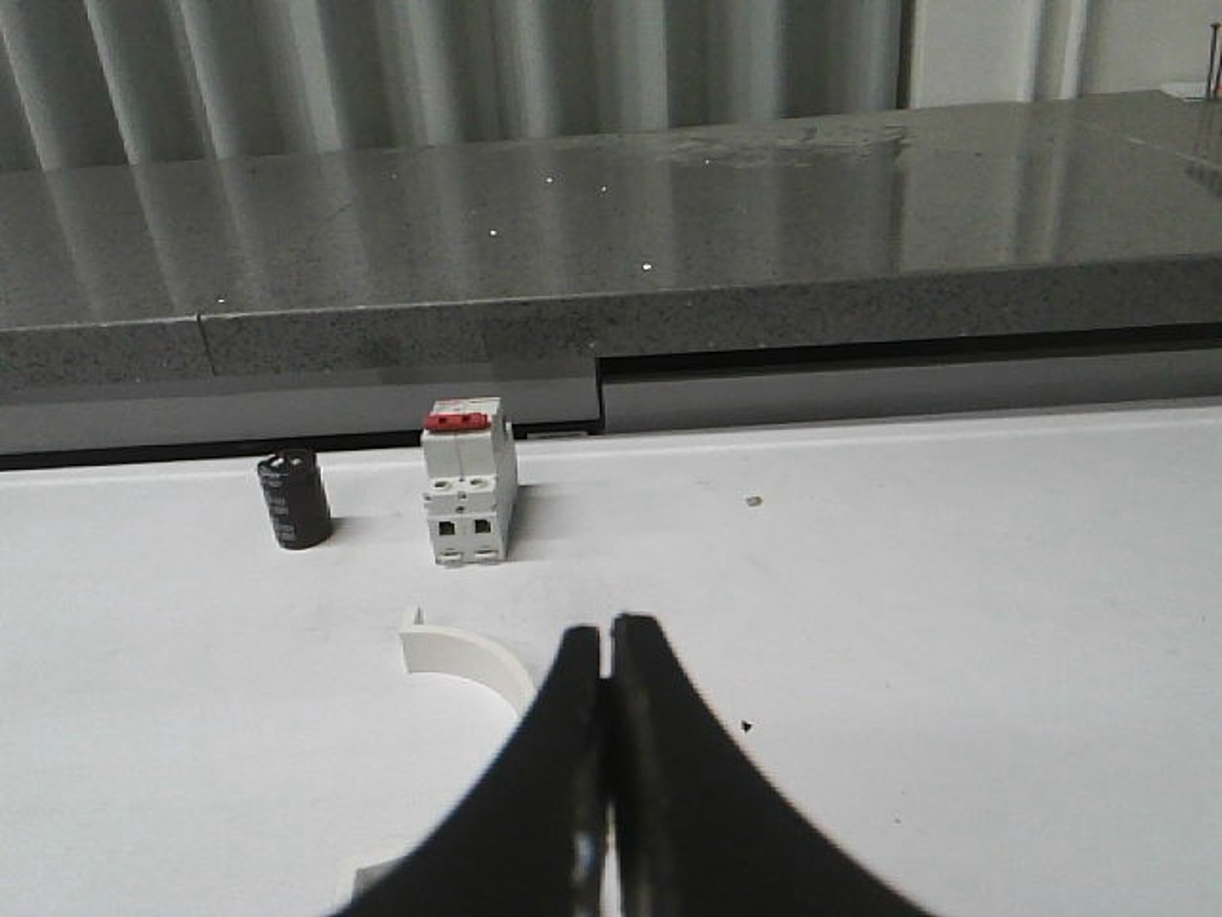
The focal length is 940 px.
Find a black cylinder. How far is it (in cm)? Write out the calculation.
Pixel: (291, 478)
Endpoints: (283, 452), (307, 546)
Size in pixels = sqrt((307 - 283)**2 + (546 - 452)**2) = 97 px
Actual size ~ 5.2 cm
Distance = focal length * actual size / size in pixels = 940 * 5.2 / 97 = 50.4 cm
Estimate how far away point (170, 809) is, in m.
0.347
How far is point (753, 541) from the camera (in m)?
0.475
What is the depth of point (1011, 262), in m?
0.532
